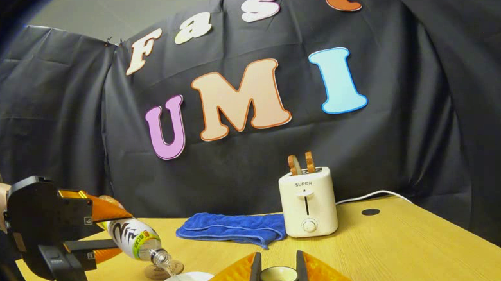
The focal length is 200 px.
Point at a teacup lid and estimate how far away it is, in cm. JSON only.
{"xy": [279, 277], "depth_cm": 11.4}
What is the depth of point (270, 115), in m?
0.781
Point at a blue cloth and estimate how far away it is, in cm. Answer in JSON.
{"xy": [230, 228], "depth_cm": 53.0}
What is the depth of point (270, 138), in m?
0.788
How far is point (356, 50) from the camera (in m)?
0.676
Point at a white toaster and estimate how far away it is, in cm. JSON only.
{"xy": [307, 201], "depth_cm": 45.5}
